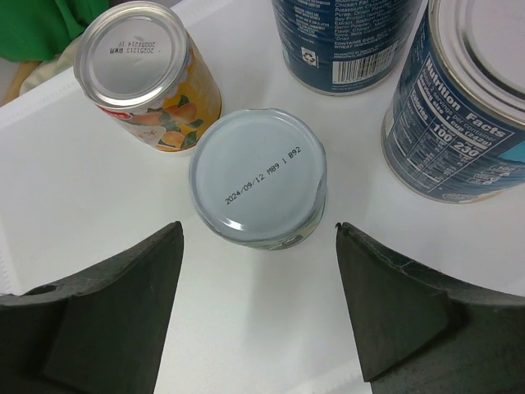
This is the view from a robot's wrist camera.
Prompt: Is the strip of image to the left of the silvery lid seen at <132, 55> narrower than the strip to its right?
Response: yes

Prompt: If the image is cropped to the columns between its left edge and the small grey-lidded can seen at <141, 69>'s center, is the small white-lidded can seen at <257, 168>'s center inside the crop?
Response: no

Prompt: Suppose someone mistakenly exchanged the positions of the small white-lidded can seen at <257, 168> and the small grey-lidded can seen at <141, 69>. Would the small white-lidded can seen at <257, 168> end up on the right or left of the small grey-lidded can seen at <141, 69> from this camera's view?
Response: left

